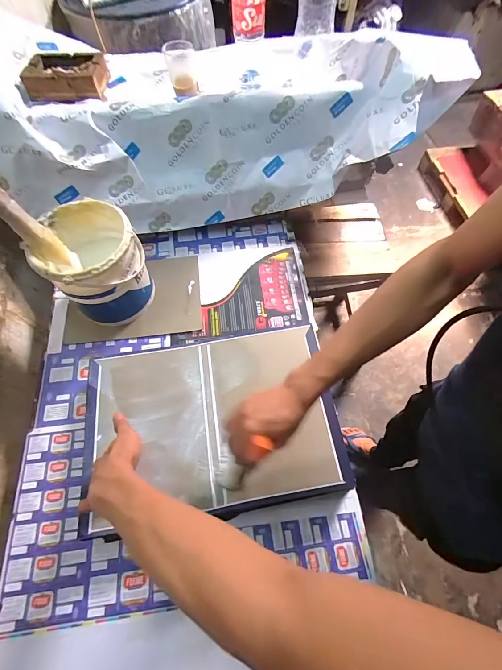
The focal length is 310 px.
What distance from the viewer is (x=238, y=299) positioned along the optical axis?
0.724 meters

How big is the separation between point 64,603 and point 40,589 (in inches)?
1.81

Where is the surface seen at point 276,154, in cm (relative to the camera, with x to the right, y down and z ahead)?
(5.9, -41.9, 72.3)

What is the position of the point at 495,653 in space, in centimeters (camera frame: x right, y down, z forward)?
(10.3, 13.5, 13.2)

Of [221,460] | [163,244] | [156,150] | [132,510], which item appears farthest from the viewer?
[163,244]

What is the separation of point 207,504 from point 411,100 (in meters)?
0.829

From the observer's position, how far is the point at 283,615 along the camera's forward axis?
0.614 feet

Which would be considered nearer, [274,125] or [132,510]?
[132,510]

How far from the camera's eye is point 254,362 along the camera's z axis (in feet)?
1.965

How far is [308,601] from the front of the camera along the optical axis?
0.185m

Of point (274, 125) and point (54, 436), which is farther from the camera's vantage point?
point (274, 125)

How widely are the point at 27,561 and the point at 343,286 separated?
0.931 m

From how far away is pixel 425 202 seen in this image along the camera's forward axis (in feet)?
6.492

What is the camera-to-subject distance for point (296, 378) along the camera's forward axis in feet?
1.390

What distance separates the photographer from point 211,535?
0.256m

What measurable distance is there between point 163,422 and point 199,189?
0.531 m

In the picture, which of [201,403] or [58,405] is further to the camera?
[58,405]

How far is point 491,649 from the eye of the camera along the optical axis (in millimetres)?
134

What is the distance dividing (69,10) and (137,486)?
1803mm

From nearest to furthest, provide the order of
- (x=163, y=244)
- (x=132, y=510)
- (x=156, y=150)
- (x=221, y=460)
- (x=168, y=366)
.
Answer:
(x=132, y=510) → (x=221, y=460) → (x=168, y=366) → (x=156, y=150) → (x=163, y=244)

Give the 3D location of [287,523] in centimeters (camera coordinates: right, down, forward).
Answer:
(6.2, 32.1, 53.2)

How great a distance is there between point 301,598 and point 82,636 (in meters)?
0.489

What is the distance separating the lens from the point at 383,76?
65.4 centimetres
